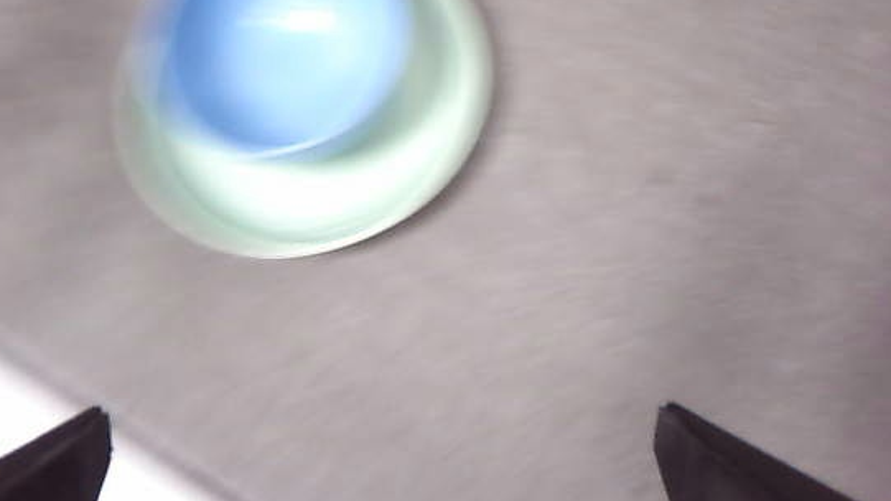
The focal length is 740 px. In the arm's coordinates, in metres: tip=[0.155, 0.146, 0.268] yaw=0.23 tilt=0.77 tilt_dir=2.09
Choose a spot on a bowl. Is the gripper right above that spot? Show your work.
Bowl: at (284, 32)
Going straight down, the gripper lands at: (517, 495)
Gap right in the picture ~ -0.116 m
Gap up in the picture ~ 0.252 m
Picture right, in the arm's axes = (cos(yaw), sin(yaw)) = (cos(0.23), sin(0.23)) = (0.974, 0.228)
Picture up, in the arm's axes = (-sin(yaw), cos(yaw)) = (-0.228, 0.974)
Move = gap right * picture right + gap up * picture up = -0.116 * (0.974, 0.228) + 0.252 * (-0.228, 0.974) = (-0.170, 0.219) m
New position = tip + move = (0.155, 0.146) + (-0.170, 0.219) = (-0.015, 0.365) m
Distance to move = sqrt((-0.170)**2 + 0.219**2) = 0.277 m
Lined up (within 0.02 m)? 0.277 >= 0.02, so no
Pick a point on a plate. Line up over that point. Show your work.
Plate: at (338, 188)
Going straight down, the gripper lands at: (517, 495)
Gap right in the picture ~ -0.086 m
Gap up in the picture ~ 0.160 m
Picture right, in the arm's axes = (cos(yaw), sin(yaw)) = (cos(0.23), sin(0.23)) = (0.974, 0.228)
Picture up, in the arm's axes = (-sin(yaw), cos(yaw)) = (-0.228, 0.974)
Move = gap right * picture right + gap up * picture up = -0.086 * (0.974, 0.228) + 0.160 * (-0.228, 0.974) = (-0.120, 0.136) m
New position = tip + move = (0.155, 0.146) + (-0.120, 0.136) = (0.035, 0.282) m
Distance to move = sqrt((-0.120)**2 + 0.136**2) = 0.181 m
Lined up before moving (within 0.02 m)? 0.181 >= 0.02, so no
